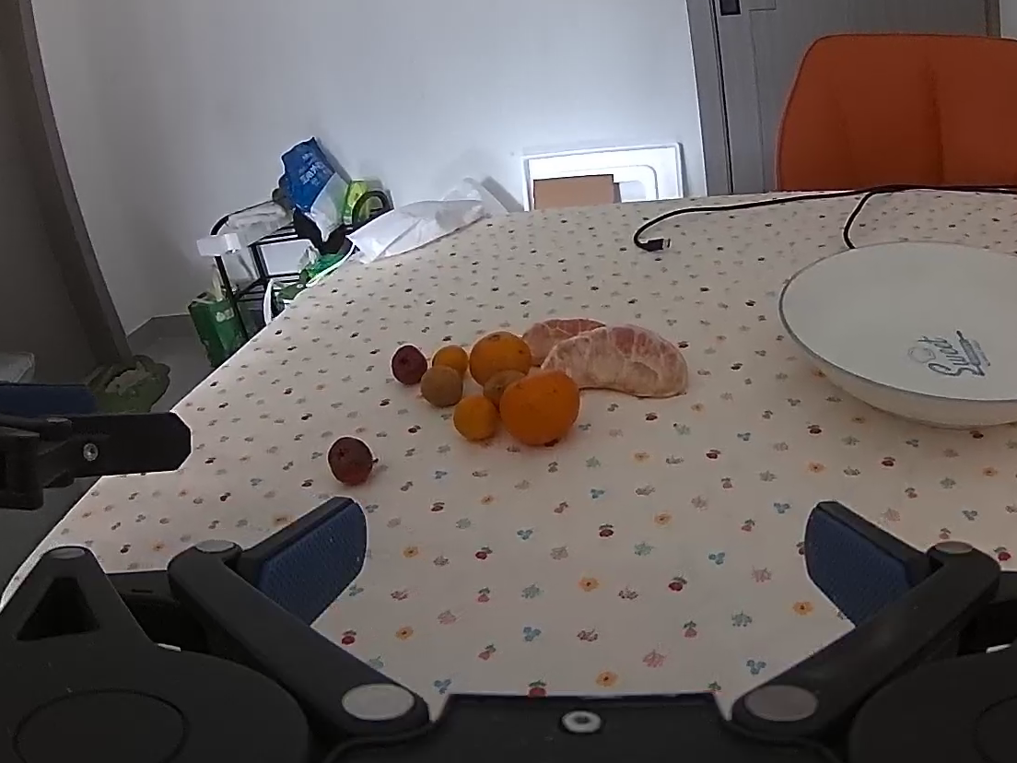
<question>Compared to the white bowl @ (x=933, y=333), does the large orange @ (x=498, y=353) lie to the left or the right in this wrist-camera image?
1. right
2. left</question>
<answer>2</answer>
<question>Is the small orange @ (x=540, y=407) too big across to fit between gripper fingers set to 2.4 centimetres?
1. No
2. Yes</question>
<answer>2</answer>
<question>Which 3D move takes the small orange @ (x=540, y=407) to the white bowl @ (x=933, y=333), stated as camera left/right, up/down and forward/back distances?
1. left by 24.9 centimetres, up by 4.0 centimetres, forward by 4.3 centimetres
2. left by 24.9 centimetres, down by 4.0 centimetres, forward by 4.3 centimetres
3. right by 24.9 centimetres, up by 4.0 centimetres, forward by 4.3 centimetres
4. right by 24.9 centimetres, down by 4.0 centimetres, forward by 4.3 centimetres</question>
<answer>3</answer>
